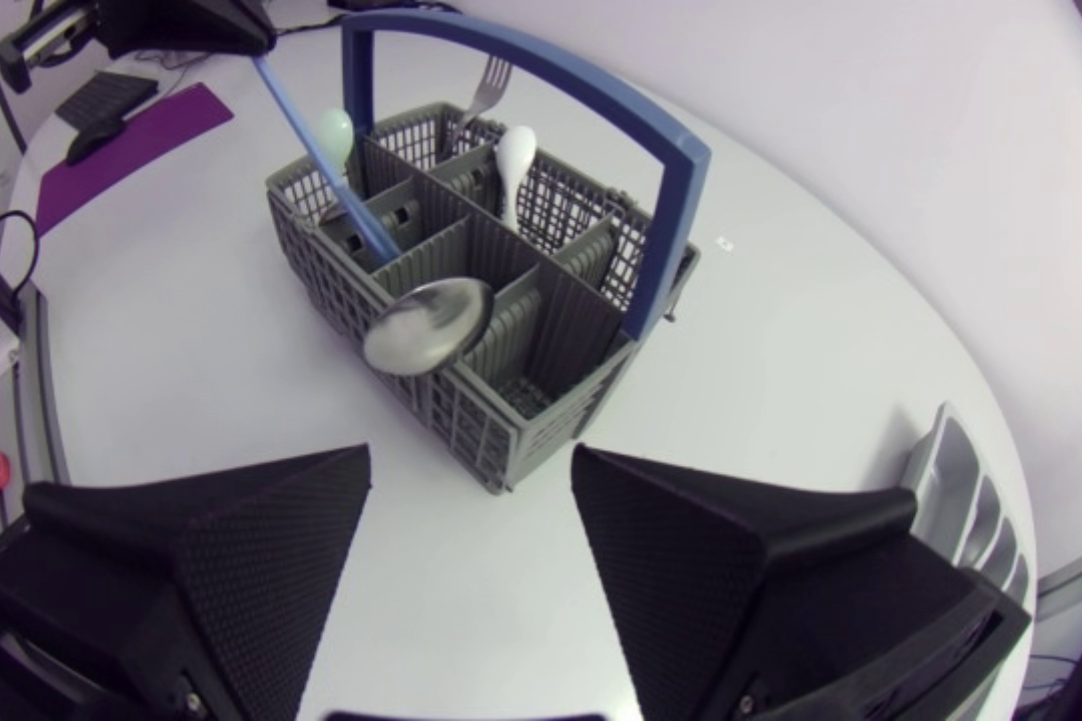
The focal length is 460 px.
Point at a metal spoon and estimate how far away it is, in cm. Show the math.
Position in the image: (429, 327)
Opposite edges: (369, 365), (490, 290)
Size in the image = √((490 − 369)² + (365 − 290)²) = 142 px
Actual size ≈ 4.6 cm
Depth = focal length × actual size / size in the image = 460 × 4.6 / 142 = 14.9 cm
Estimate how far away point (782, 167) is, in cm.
53.5
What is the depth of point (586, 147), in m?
0.50
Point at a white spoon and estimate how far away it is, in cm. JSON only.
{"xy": [515, 149], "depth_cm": 27.3}
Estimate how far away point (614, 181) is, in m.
0.46
